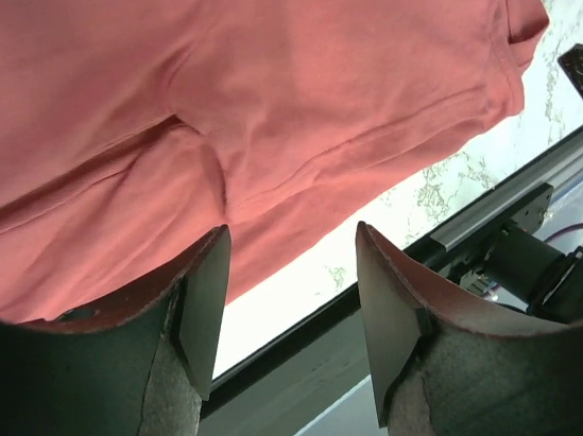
Measured from the fingertips, the pink cloth at (159, 85) is 78 millimetres away.
